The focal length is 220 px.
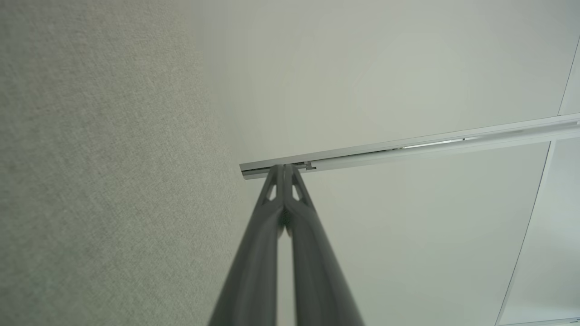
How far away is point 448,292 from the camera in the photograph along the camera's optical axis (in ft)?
3.20

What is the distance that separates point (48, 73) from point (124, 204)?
0.10 m

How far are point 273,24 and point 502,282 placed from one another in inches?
54.17

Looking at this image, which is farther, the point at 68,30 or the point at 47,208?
the point at 68,30

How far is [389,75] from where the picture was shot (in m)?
0.63

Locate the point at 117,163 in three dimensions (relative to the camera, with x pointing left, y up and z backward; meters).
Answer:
(0.134, -0.006, -0.170)

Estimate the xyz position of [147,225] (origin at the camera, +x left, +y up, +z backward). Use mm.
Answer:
(122, -60, -188)

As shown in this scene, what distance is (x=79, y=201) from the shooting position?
139 millimetres

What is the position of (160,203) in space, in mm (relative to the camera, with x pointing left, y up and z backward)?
(121, -46, -208)

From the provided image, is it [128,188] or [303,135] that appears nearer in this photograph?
[128,188]

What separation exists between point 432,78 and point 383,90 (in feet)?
0.45

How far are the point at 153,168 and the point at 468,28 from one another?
0.78m

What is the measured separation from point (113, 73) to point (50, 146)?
0.08 meters

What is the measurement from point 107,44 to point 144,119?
6.7 centimetres

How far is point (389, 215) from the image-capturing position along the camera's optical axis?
838mm

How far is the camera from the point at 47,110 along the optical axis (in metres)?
0.13

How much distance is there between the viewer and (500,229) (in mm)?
817

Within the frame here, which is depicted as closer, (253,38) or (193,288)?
(193,288)

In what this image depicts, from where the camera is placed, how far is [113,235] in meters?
0.16

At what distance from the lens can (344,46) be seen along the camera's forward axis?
1.992 feet

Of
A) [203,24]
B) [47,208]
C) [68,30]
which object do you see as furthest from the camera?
[203,24]

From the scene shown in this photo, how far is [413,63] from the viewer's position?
2.002ft

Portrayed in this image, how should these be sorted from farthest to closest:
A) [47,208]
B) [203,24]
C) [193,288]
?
[203,24] → [193,288] → [47,208]
